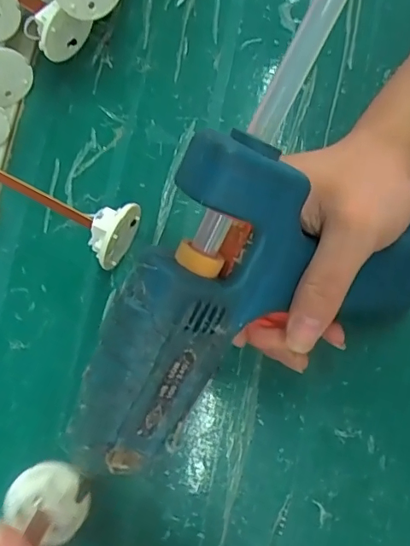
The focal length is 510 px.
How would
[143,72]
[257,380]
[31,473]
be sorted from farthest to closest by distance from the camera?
[143,72] → [257,380] → [31,473]

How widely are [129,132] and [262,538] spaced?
24.5 cm

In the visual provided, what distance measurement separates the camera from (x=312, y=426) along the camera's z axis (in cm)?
28.3

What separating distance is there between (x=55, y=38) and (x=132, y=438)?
21.9 cm

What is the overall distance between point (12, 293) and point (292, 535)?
0.666ft

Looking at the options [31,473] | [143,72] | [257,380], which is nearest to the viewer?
[31,473]

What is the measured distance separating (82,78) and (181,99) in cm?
6.6

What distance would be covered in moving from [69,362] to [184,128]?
0.515 ft

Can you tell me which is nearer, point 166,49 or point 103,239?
point 103,239

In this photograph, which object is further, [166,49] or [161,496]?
[166,49]

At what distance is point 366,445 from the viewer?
28.1 centimetres

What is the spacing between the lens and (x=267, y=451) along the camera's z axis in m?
0.282

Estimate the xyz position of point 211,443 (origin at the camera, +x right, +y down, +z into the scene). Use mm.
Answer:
(4, 93, 283)

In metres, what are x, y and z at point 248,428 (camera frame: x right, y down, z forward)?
(0.024, 0.086, 0.284)

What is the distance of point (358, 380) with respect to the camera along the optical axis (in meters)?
0.289

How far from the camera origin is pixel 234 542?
272 mm

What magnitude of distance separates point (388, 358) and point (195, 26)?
9.56 inches

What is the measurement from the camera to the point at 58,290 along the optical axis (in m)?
0.299

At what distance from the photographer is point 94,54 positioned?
331 millimetres

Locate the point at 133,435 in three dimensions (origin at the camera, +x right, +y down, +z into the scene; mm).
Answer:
(-29, 67, 214)

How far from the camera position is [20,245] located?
0.305m

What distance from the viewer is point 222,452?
0.282m

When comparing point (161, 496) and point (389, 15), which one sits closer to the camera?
point (161, 496)
